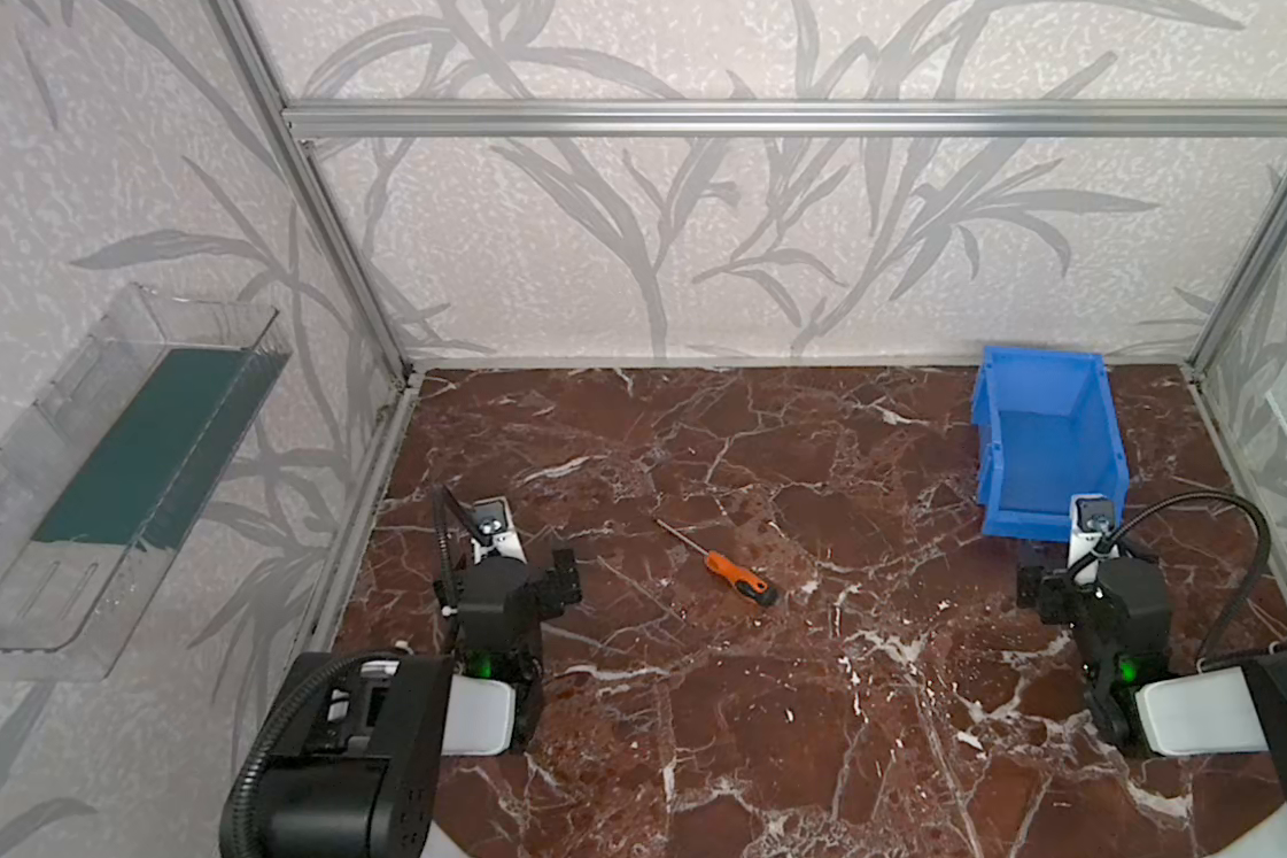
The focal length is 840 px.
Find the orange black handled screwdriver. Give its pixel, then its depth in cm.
(743, 580), 98.1 cm
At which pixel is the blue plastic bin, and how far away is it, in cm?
(1046, 434), 114.8 cm
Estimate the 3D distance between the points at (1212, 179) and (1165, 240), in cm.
9.8
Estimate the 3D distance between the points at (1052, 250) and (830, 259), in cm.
29.9
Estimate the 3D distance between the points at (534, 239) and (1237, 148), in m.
0.88
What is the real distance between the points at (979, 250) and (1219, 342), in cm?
39.1
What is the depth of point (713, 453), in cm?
113.6
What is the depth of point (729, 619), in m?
0.98
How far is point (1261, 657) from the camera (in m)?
0.52
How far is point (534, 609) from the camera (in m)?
0.77
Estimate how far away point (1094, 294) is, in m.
1.20
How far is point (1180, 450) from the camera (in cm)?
114.3
